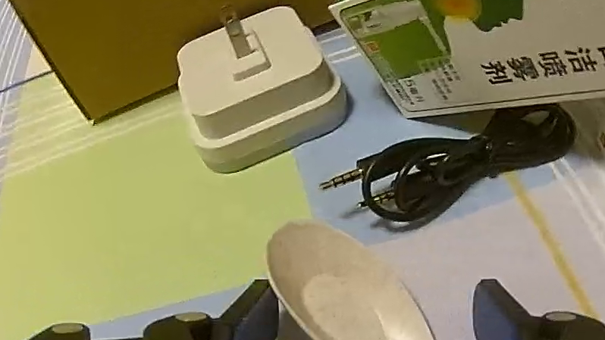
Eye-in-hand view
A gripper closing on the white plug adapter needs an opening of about 5.8cm.
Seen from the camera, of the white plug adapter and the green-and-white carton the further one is the white plug adapter.
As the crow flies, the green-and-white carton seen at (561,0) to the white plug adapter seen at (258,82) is 11.5cm.
